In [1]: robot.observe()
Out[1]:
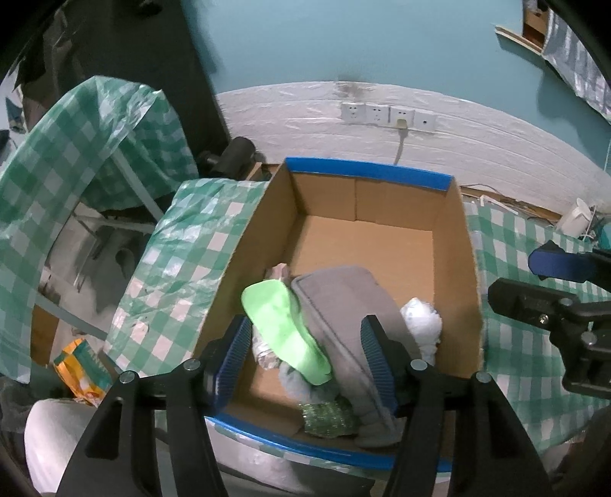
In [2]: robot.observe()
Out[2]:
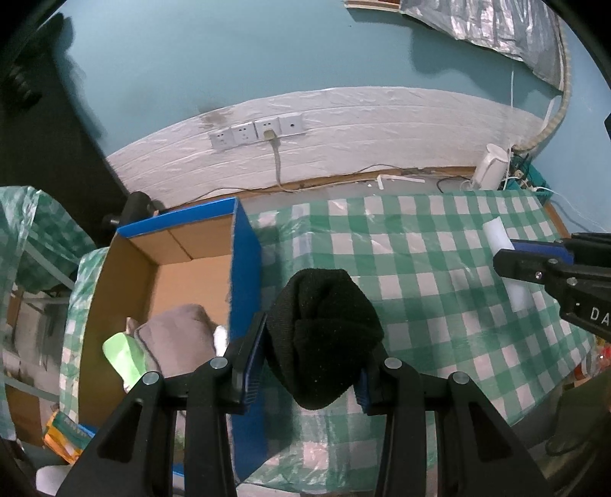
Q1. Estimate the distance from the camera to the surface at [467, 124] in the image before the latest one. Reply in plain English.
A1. 0.569 m from the camera.

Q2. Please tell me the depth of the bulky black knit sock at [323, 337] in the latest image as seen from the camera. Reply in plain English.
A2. Depth: 0.082 m.

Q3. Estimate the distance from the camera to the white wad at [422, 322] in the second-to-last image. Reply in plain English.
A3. The white wad at [422, 322] in the second-to-last image sits about 0.217 m away.

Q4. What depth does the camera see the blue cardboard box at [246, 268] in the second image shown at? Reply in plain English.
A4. Approximately 0.263 m.

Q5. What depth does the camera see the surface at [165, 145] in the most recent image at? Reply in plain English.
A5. Around 0.697 m.

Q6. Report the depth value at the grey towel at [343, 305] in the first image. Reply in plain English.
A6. About 0.236 m from the camera.

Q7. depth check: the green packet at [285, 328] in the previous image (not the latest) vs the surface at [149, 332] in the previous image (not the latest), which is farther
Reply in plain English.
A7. The surface at [149, 332] in the previous image (not the latest), I'd say.

